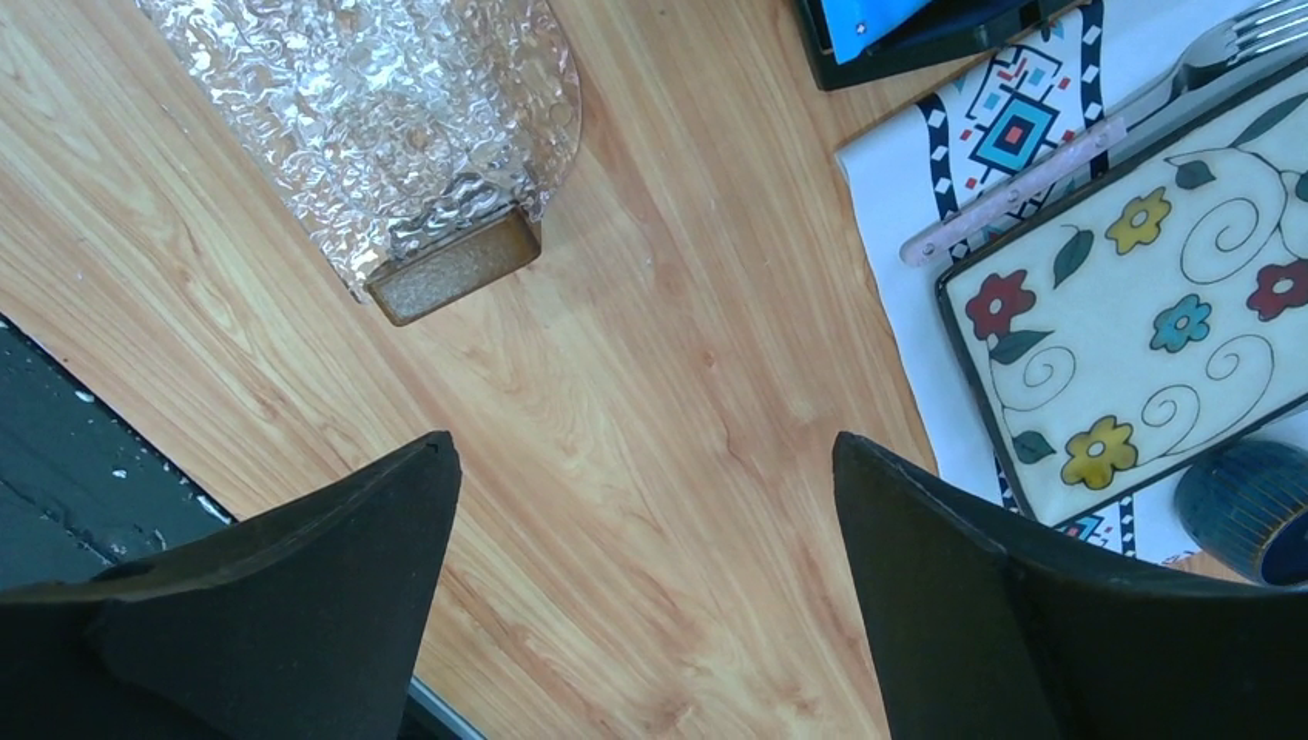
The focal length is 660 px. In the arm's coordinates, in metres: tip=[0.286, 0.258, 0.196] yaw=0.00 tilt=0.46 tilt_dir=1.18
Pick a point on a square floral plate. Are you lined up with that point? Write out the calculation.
Square floral plate: at (1128, 309)
Where the gripper would land: (568, 239)
Gap right in the image ≈ 0.301 m
Gap up in the image ≈ -0.052 m
Image right, in the arm's axes = (cos(yaw), sin(yaw)) = (cos(0.00), sin(0.00)) = (1.000, 0.000)
Image up, in the arm's axes = (-sin(yaw), cos(yaw)) = (0.000, 1.000)
Move = gap right · image right + gap up · image up = 0.301 · (1.000, 0.000) + (-0.052) · (0.000, 1.000) = (0.301, -0.052) m
Goal = tip + move = (0.286, 0.258) + (0.301, -0.052) = (0.587, 0.206) m
Distance to move = √(0.301² + (-0.052)²) = 0.305 m
Lined up (within 0.02 m)? 0.305 ≥ 0.02, so no
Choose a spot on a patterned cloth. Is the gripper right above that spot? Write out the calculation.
Patterned cloth: at (978, 130)
Where the gripper would land: (568, 239)
Gap right in the image ≈ 0.194 m
Gap up in the image ≈ 0.043 m
Image right, in the arm's axes = (cos(yaw), sin(yaw)) = (cos(0.00), sin(0.00)) = (1.000, 0.000)
Image up, in the arm's axes = (-sin(yaw), cos(yaw)) = (0.000, 1.000)
Move = gap right · image right + gap up · image up = 0.194 · (1.000, 0.000) + 0.043 · (0.000, 1.000) = (0.194, 0.043) m
Goal = tip + move = (0.286, 0.258) + (0.194, 0.043) = (0.480, 0.301) m
Distance to move = √(0.194² + 0.043²) = 0.199 m
Lined up (within 0.02 m)? 0.199 ≥ 0.02, so no
